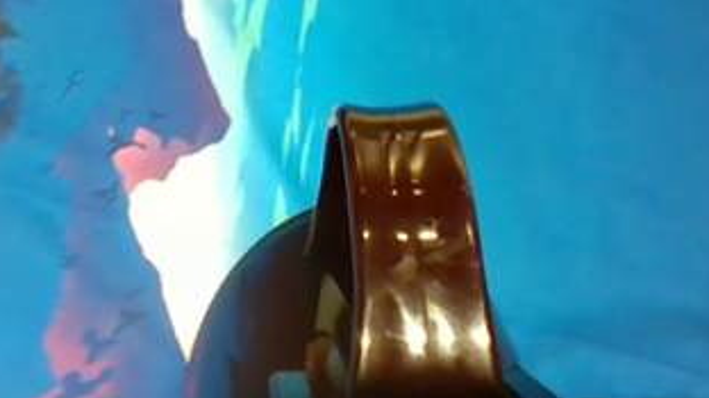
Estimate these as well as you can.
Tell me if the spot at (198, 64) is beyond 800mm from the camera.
No
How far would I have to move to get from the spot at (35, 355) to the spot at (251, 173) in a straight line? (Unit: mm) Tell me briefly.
Around 151mm, point to point.
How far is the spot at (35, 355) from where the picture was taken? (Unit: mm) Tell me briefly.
It's roughly 490mm from the lens.
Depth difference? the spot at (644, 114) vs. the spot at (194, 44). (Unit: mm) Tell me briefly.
Approximately 112mm.
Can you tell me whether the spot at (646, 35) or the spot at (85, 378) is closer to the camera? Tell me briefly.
The spot at (85, 378), I think.
